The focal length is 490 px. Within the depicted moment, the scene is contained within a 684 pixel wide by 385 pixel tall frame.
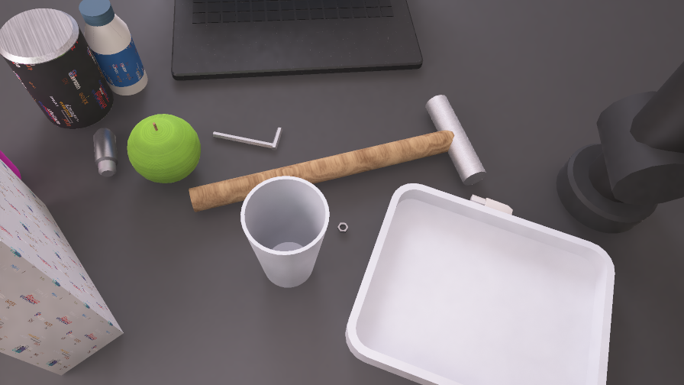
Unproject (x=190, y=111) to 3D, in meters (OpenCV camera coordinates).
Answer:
(-0.177, -0.094, 0.574)

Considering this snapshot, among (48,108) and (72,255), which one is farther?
(48,108)

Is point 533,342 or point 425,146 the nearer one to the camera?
point 533,342

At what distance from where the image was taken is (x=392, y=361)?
0.43 m

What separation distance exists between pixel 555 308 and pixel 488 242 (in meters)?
0.09

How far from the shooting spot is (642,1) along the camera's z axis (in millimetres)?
729

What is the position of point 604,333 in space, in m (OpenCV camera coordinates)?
(0.243, 0.130, 0.455)

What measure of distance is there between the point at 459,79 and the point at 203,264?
38.6cm

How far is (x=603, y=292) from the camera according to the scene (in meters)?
0.48

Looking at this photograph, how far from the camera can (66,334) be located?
38.1 centimetres

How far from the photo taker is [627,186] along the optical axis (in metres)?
0.46

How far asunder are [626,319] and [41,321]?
1.689 ft

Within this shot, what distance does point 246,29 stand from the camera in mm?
628

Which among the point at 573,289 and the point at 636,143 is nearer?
the point at 636,143

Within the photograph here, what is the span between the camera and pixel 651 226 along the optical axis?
0.54 m

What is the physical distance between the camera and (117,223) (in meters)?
0.50

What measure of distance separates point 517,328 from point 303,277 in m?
0.21
